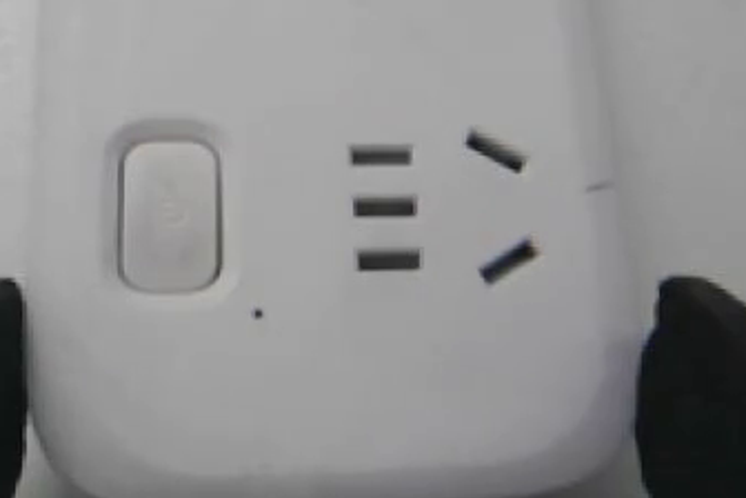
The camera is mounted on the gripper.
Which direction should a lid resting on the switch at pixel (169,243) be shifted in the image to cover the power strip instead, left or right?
right
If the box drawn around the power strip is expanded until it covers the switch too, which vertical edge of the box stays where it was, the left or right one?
right
